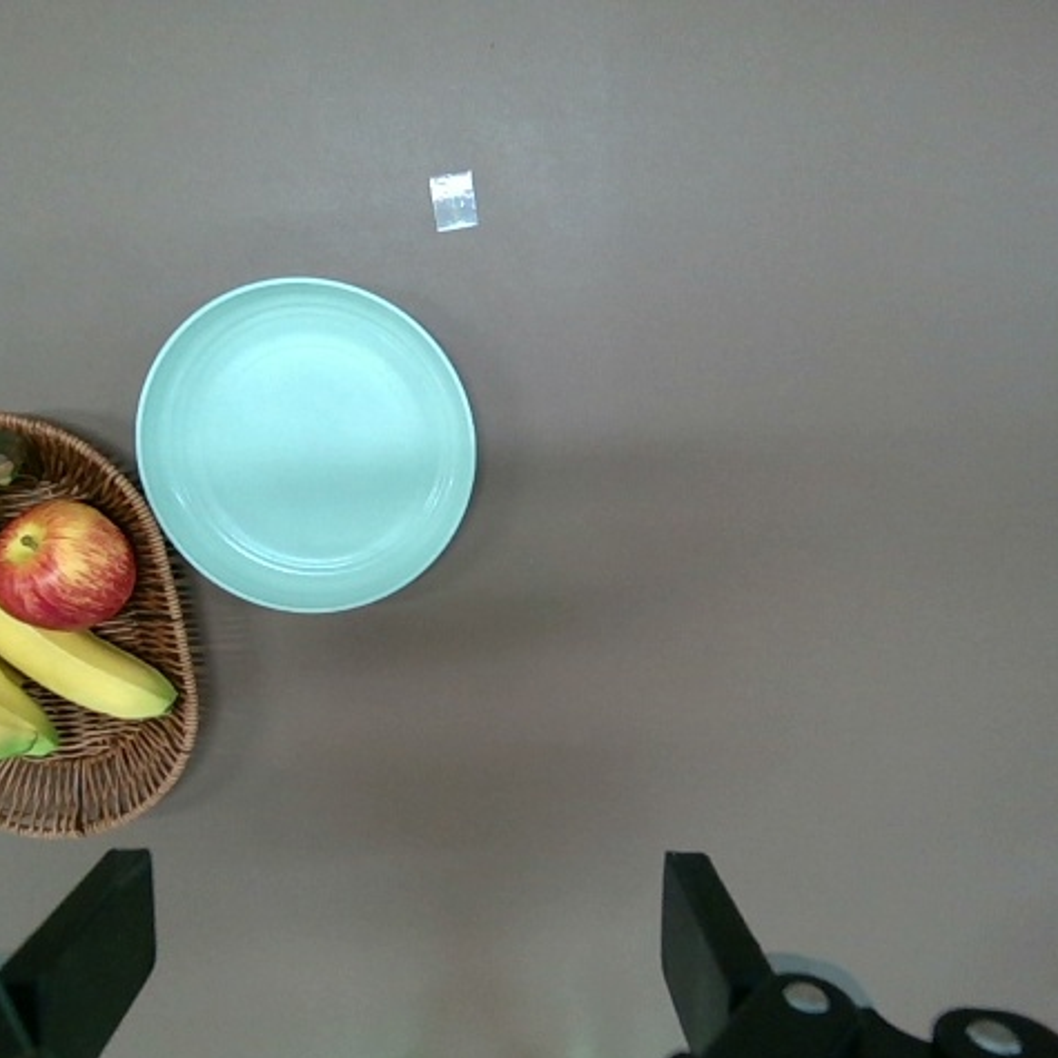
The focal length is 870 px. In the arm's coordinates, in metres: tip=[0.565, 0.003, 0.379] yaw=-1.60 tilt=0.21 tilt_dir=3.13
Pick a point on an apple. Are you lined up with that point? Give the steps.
Apple: at (61, 569)
Where the gripper would land: (444, 464)
Gap right in the picture ≈ -0.214 m
Gap up in the picture ≈ -0.042 m
Picture right, in the arm's axes = (cos(yaw), sin(yaw)) = (cos(-1.60), sin(-1.60)) = (-0.029, -1.000)
Picture up, in the arm's axes = (-sin(yaw), cos(yaw)) = (1.000, -0.029)
Move = gap right × picture right + gap up × picture up = -0.214 × (-0.029, -1.000) + (-0.042) × (1.000, -0.029) = (-0.036, 0.215) m
Goal = tip + move = (0.565, 0.003) + (-0.036, 0.215) = (0.529, 0.218) m
Length of the move = √((-0.036)² + 0.215²) = 0.218 m
Lined up (within 0.02 m)? 0.218 ≥ 0.02, so no
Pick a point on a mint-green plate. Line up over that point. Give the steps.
Mint-green plate: at (308, 451)
Where the gripper would land: (444, 464)
Gap right in the picture ≈ -0.082 m
Gap up in the picture ≈ 0.009 m
Picture right, in the arm's axes = (cos(yaw), sin(yaw)) = (cos(-1.60), sin(-1.60)) = (-0.029, -1.000)
Picture up, in the arm's axes = (-sin(yaw), cos(yaw)) = (1.000, -0.029)
Move = gap right × picture right + gap up × picture up = -0.082 × (-0.029, -1.000) + 0.009 × (1.000, -0.029) = (0.011, 0.082) m
Goal = tip + move = (0.565, 0.003) + (0.011, 0.082) = (0.576, 0.085) m
Length of the move = √(0.011² + 0.082²) = 0.083 m
Lined up before the move (within 0.02 m)? 0.083 ≥ 0.02, so no
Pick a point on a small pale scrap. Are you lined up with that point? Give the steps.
Small pale scrap: at (451, 190)
Where the gripper would land: (444, 464)
Gap right in the picture ≈ 0.007 m
Gap up in the picture ≈ 0.154 m
Picture right, in the arm's axes = (cos(yaw), sin(yaw)) = (cos(-1.60), sin(-1.60)) = (-0.029, -1.000)
Picture up, in the arm's axes = (-sin(yaw), cos(yaw)) = (1.000, -0.029)
Move = gap right × picture right + gap up × picture up = 0.007 × (-0.029, -1.000) + 0.154 × (1.000, -0.029) = (0.154, -0.011) m
Goal = tip + move = (0.565, 0.003) + (0.154, -0.011) = (0.719, -0.008) m
Length of the move = √(0.154² + (-0.011)²) = 0.154 m
Lined up (within 0.02 m)? 0.154 ≥ 0.02, so no
